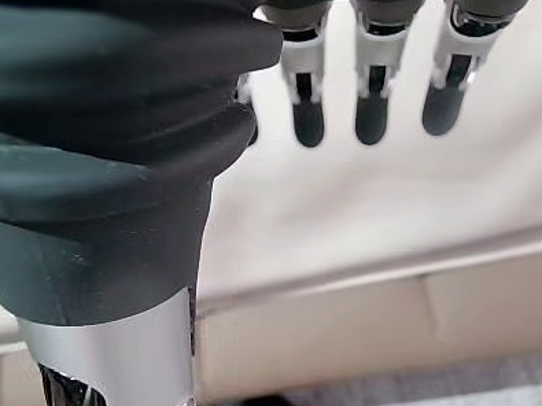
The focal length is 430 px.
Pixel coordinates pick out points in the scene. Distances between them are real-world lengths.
Going straight from the point at x=151, y=235 to the point at x=319, y=111 covers 4.7 inches.
Measured from the camera, the point at x=319, y=111 is 6.9 inches away.
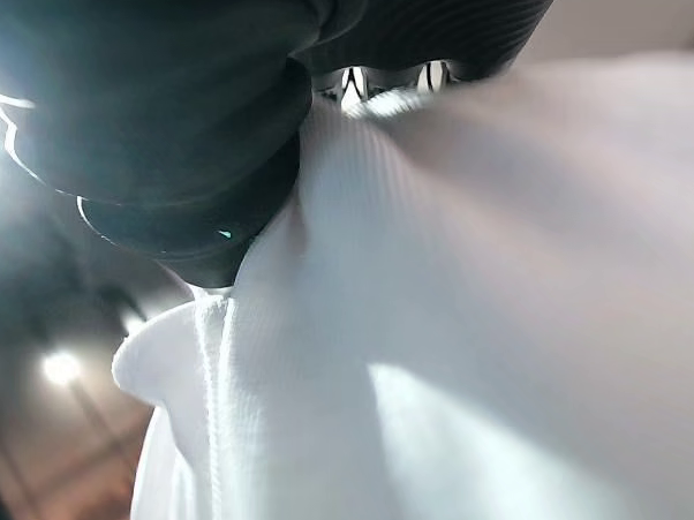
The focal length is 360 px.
Going straight from the point at x=434, y=235 to the point at x=638, y=467 covers 2.4 inches.
Measured from the camera, the point at x=342, y=34 is 3.1 inches away.
